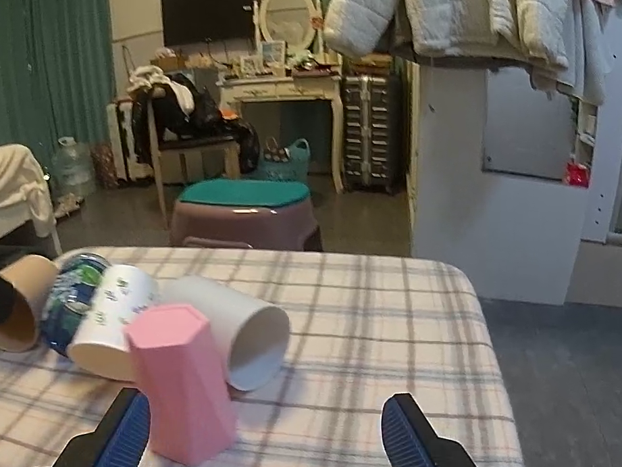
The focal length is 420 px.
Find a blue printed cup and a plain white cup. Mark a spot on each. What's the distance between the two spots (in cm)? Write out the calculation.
Blue printed cup: at (78, 280), depth ≈ 37.1 cm
Plain white cup: at (250, 357), depth ≈ 33.5 cm
Difference in the image plane ≈ 17.9 cm
Depth difference = 37.1 - 33.5 = 3.6 cm
Distance = √(difference in the image plane² + depth difference²) = √(17.9² + 3.6²) = 18.3 cm
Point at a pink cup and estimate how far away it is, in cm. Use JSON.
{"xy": [171, 345], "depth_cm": 22.8}
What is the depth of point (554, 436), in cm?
77.8
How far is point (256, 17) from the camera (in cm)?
234.2
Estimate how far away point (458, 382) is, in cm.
30.7
